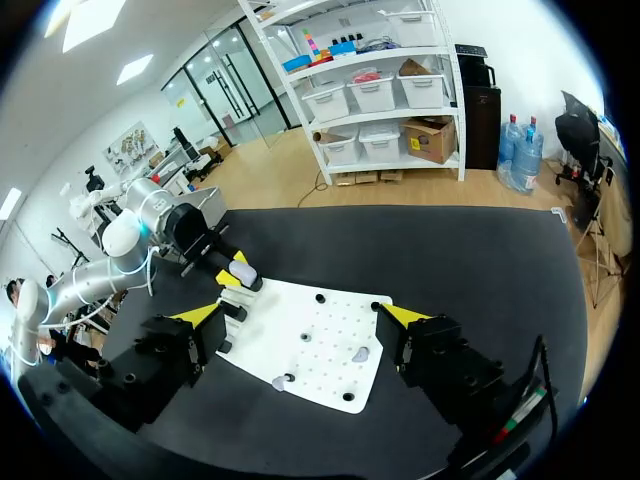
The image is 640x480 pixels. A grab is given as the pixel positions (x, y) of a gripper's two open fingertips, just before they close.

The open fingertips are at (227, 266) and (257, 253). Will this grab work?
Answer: Yes

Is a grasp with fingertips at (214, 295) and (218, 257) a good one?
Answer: No

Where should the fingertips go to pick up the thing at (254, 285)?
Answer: [[240, 289], [244, 249]]

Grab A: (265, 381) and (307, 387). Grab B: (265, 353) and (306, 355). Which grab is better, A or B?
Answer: A

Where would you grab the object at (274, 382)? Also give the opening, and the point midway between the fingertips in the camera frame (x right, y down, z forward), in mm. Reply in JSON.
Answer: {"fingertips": [[282, 399], [289, 365]], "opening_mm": 49, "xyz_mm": [-28, 188, 217]}

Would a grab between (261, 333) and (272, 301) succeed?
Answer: No

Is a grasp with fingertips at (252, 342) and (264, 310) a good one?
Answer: No

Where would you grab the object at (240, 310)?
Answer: [[236, 326], [255, 309]]

